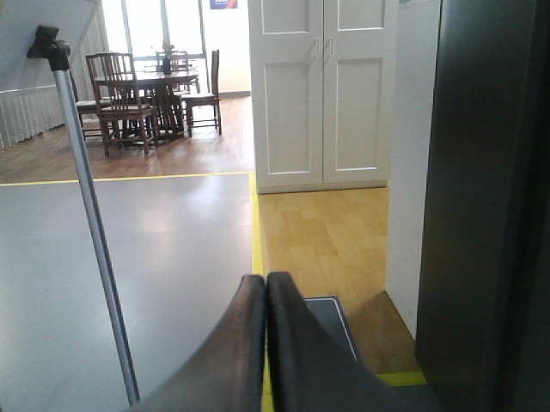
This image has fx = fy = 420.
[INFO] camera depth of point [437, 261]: 1.2m
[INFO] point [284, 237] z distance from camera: 2.4m
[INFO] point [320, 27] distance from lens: 2.7m
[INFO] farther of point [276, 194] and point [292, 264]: Point [276, 194]
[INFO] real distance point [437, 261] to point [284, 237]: 1.3m
